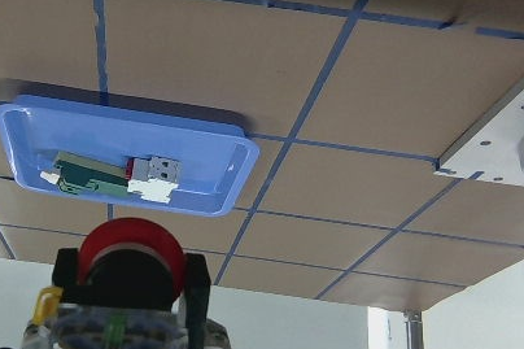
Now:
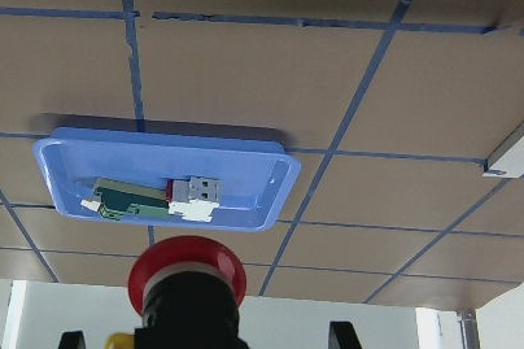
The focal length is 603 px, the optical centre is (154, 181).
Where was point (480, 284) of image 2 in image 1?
[428, 286]
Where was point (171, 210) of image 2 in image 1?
[130, 189]
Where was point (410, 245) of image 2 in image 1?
[363, 242]
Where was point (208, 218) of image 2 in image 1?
[166, 199]
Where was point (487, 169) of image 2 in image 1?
[438, 167]
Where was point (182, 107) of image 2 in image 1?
[146, 82]
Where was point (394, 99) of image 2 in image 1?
[353, 89]
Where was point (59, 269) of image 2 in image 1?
[16, 245]
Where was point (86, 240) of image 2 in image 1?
[44, 216]
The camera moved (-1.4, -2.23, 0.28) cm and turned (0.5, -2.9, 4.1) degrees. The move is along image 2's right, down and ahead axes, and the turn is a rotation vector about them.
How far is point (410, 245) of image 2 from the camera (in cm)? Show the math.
Same point in image 1: (363, 242)
Lens distortion: small
With the camera's turn undone = (363, 242) rotated by (-0.5, 2.9, -4.1) degrees = (402, 232)
Shift in y = 232 - 245 = -13 px
Pixels from centre = 232 - 181 = 51 px
Depth = (focal length * move down - pixels from centre * move ahead) / shift = (603 * (-2.23) - 51 * 0.28) / (-13) = (-1344.69 - 14.28) / (-13) = -1358.97 / (-13) = 104.5 cm
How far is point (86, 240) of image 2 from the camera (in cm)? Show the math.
Same point in image 1: (44, 216)
Lens distortion: small
With the camera's turn undone = (44, 216) rotated by (-0.5, 2.9, -4.1) degrees = (78, 228)
Shift in y = 228 - 240 = -12 px
Pixels from centre = 228 - 181 = 47 px
Depth = (focal length * move down - pixels from centre * move ahead) / shift = (603 * (-2.23) - 47 * 0.28) / (-12) = (-1344.69 - 13.16) / (-12) = -1357.85 / (-12) = 113.2 cm
